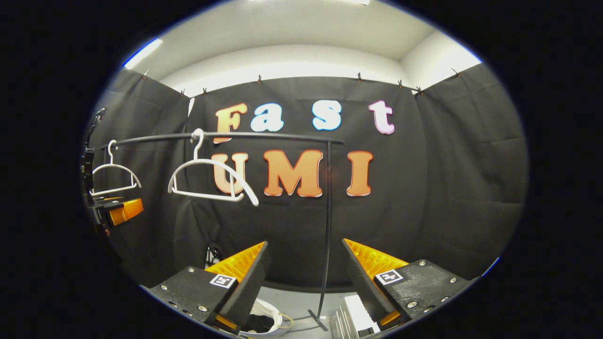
Prompt: From the camera's point of view, is the surface at (201,223) more than 69 in away? Yes or no?
Response: No.

Prompt: What's the range from the camera to the surface at (264,229)?
Response: The camera is 38.0 in from the surface at (264,229).

Prompt: How much is the distance from the surface at (201,223) to the surface at (244,120)?
Response: Roughly 41.2 in.

